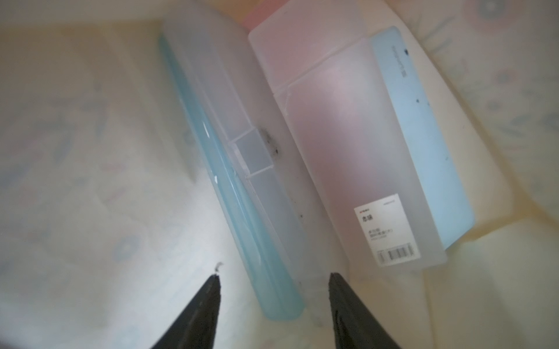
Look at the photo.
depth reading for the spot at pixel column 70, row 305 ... 10.2 centimetres
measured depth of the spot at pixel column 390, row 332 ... 18.6 centimetres
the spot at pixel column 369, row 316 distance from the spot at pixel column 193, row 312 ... 6.2 centimetres
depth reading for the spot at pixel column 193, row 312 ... 7.0 centimetres
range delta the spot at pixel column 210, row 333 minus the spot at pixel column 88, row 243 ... -2.8 centimetres
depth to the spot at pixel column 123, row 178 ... 12.8 centimetres
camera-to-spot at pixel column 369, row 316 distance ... 6.8 centimetres
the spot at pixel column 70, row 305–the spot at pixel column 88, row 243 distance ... 2.8 centimetres
